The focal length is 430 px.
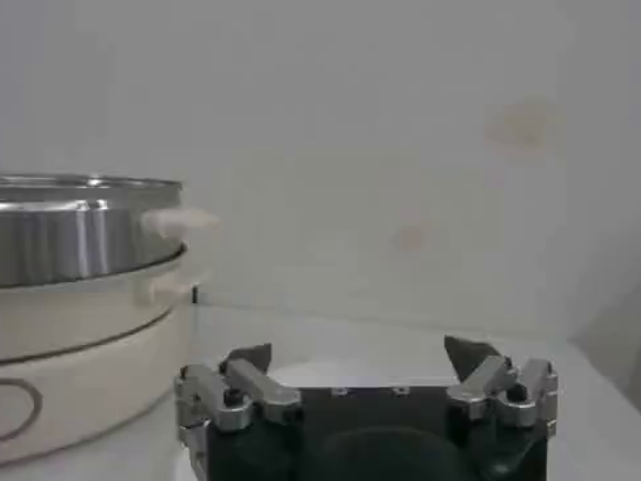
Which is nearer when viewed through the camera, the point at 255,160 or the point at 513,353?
the point at 513,353

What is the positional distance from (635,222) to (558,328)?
0.626ft

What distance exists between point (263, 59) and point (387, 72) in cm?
19.3

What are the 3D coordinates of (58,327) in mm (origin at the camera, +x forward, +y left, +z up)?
(348, 211, -70)

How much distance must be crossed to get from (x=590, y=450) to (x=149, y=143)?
735mm

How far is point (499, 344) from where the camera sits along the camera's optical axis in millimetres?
626

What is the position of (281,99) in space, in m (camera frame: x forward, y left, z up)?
(0.672, 0.061, 0.219)

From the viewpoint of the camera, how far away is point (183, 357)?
1.604ft

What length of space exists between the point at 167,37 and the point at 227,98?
0.137 metres

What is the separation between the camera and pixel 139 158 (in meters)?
0.736

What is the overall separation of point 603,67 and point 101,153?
0.793 metres

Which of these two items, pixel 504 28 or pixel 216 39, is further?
pixel 216 39

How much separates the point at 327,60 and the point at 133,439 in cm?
55.0

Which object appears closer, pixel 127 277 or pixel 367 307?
pixel 127 277

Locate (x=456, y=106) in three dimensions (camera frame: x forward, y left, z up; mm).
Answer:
(620, -200, 197)

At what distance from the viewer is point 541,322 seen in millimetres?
647

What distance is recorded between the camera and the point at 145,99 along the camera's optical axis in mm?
716

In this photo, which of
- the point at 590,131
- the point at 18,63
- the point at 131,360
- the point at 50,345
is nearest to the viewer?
the point at 50,345

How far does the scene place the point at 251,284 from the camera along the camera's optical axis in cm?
74.2

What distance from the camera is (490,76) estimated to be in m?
0.602

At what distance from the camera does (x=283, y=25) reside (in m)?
0.651

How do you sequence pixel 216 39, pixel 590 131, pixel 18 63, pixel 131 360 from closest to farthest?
pixel 131 360
pixel 590 131
pixel 216 39
pixel 18 63

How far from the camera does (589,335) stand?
63.4cm
